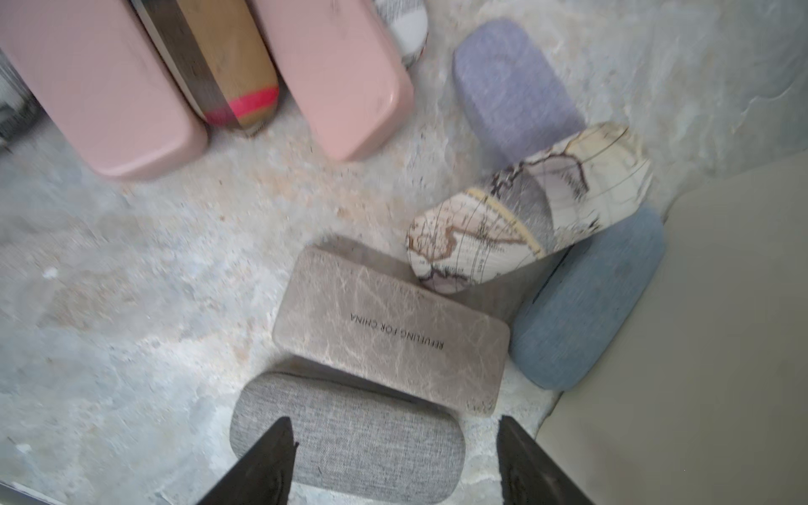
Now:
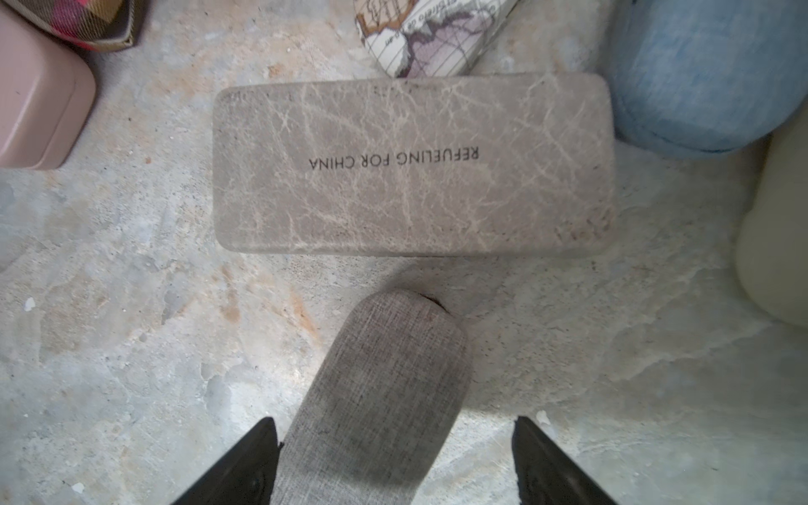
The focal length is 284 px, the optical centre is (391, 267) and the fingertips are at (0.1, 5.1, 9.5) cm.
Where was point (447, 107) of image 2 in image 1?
[434, 315]
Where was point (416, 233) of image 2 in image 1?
[399, 380]
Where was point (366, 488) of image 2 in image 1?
out of view
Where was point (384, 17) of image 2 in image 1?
[424, 251]
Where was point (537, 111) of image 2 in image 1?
[476, 335]
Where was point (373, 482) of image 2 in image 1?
out of view
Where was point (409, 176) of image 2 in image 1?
[404, 345]
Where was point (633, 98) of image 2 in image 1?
[518, 347]
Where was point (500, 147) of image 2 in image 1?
[454, 348]
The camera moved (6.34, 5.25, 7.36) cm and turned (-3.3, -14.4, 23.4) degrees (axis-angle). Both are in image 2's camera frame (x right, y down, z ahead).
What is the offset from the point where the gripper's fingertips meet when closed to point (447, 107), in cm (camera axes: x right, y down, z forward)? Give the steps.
Same point in image 1: (434, 315)
Lens distortion: small, but non-square pixels can throw off triangulation
Depth ≈ 10.9 cm
Right of the camera ≈ 2.1 cm
Down from the camera ≈ -5.7 cm
Offset = (right, down, depth) - fingertips = (2.1, -5.7, 10.9) - (0.1, 5.1, 9.5) = (2.0, -10.8, 1.4) cm
Is that point where the fingertips would close? no
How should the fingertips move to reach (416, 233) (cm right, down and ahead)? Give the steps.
Same point in image 1: (399, 380)
Lens distortion: small, but non-square pixels can throw off triangulation
Depth ≈ 10.8 cm
Right of the camera = (x - centre x) * depth / focal length = (416 - 391) * 10.8 / 284 = 1.0 cm
Down from the camera = (y - centre y) * depth / focal length = (233 - 267) * 10.8 / 284 = -1.3 cm
Offset = (right, down, depth) - fingertips = (1.0, -1.3, 10.8) - (0.1, 5.1, 9.5) = (0.9, -6.4, 1.3) cm
Is that point where the fingertips would close? no
